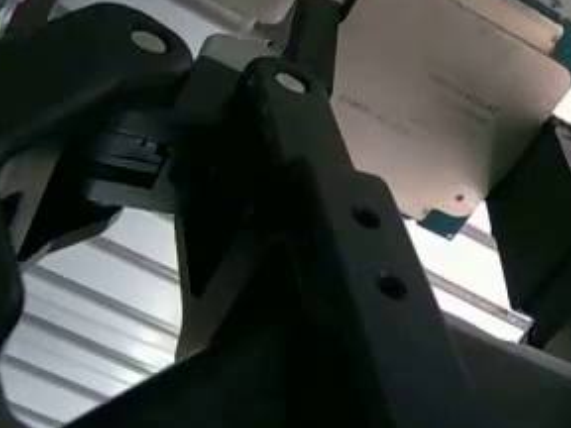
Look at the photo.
Query: For this image, determine the depth of the cpu at pixel x=451, y=66.
Options: 0.072 meters | 0.135 meters
Result: 0.135 meters
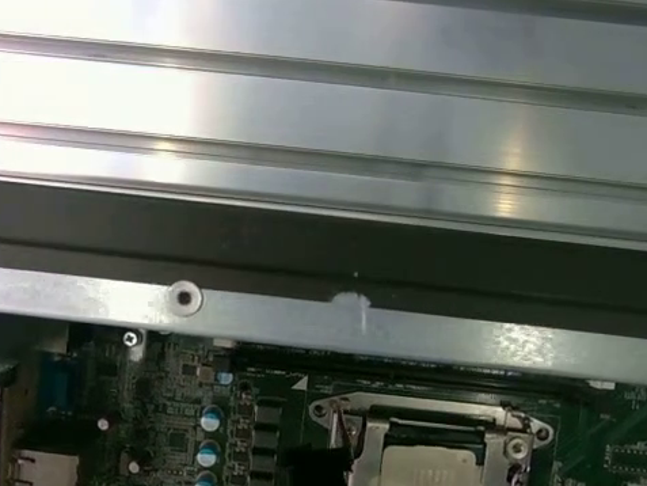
Query: For this image, determine the depth of the point at x=422, y=310.
Options: 0.158 meters | 0.077 meters
Result: 0.077 meters
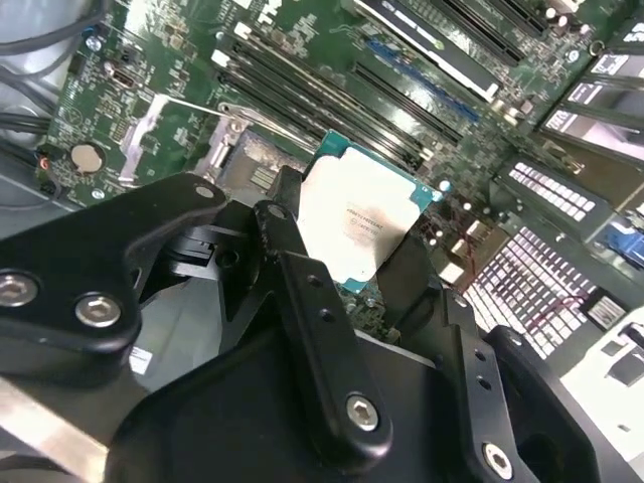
Query: For this image, determine the depth of the cpu at pixel x=357, y=220.
Options: 0.146 meters | 0.270 meters
Result: 0.146 meters
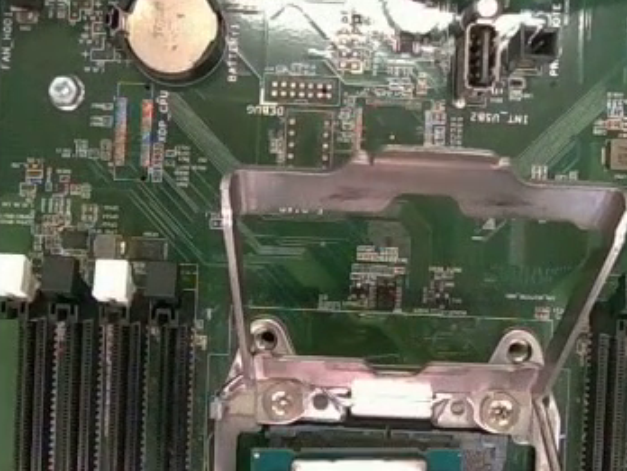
Query: For this image, determine the depth of the raised metal load plate at pixel x=426, y=201.
Options: 0.113 meters | 0.161 meters | 0.079 meters
Result: 0.161 meters
